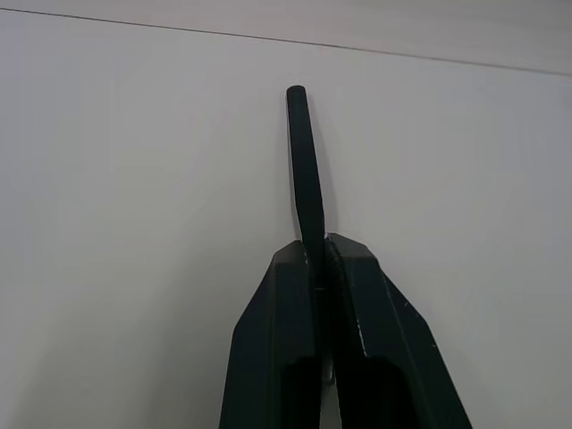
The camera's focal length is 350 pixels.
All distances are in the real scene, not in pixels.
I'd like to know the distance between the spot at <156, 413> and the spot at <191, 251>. 4.1 cm.
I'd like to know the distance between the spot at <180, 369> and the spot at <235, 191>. 5.4 cm.
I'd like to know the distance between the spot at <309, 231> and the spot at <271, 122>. 5.2 cm.
